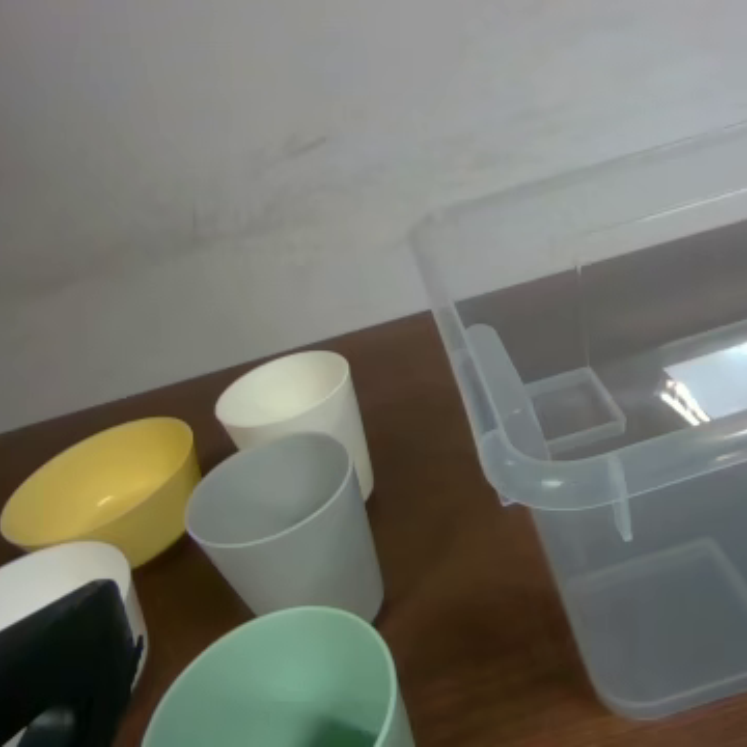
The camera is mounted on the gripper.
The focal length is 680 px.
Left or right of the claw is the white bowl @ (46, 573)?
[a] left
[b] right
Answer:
a
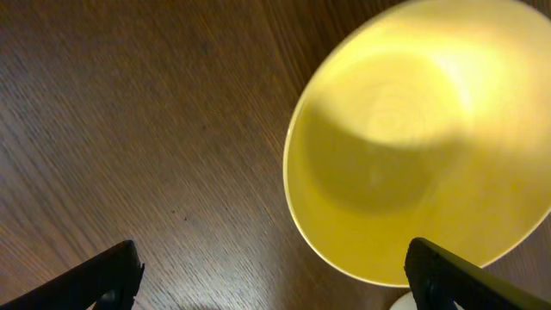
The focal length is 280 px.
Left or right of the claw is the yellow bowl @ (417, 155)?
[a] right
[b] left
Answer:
a
